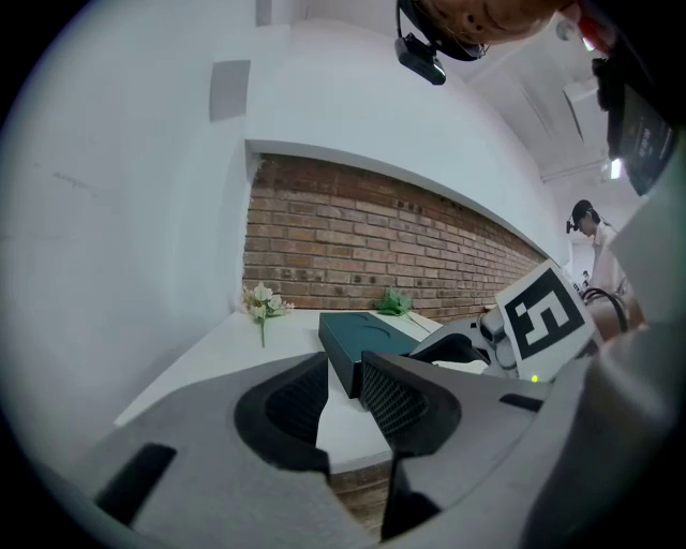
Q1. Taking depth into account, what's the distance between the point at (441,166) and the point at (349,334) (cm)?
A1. 93.2cm

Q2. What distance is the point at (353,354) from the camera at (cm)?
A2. 23.1cm

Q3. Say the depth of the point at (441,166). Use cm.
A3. 68.4cm

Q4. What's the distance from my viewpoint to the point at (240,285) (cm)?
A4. 60.5cm

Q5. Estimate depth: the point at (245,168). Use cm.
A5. 53.2cm

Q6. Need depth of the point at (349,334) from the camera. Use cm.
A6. 31.0cm

